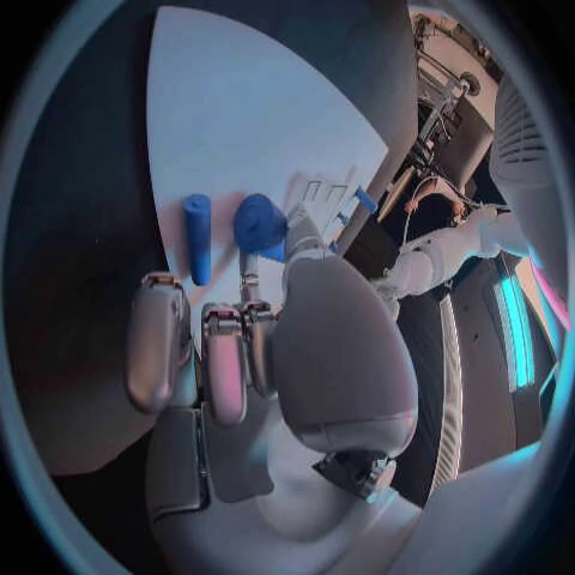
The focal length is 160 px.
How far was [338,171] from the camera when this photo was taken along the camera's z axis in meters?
0.171

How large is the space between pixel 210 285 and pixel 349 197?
24.0 centimetres

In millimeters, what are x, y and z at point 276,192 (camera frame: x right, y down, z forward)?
(-6, -62, 124)

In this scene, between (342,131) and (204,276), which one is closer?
(204,276)

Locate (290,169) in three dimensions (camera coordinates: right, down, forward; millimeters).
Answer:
(5, -76, 117)

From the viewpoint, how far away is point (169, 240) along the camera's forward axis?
79 mm

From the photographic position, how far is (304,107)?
84 millimetres

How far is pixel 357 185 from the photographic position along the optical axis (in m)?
0.246

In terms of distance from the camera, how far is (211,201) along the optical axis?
87 mm

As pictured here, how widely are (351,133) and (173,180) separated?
17.4cm

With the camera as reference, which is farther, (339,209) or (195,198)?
(339,209)

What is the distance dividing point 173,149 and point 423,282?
0.478 meters

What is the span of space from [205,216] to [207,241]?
0.046 feet

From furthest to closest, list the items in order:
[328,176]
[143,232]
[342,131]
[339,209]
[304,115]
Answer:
1. [339,209]
2. [328,176]
3. [342,131]
4. [304,115]
5. [143,232]

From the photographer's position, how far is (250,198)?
0.342ft

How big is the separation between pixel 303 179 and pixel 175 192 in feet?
0.331

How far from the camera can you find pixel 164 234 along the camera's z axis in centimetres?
7.4

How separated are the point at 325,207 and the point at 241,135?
12.0 cm

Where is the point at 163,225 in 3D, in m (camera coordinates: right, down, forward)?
(-0.066, -0.027, 0.071)

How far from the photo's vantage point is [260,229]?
0.105 m

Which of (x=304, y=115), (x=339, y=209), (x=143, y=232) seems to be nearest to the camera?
(x=143, y=232)

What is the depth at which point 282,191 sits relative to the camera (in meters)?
0.128

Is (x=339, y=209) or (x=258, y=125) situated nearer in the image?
(x=258, y=125)
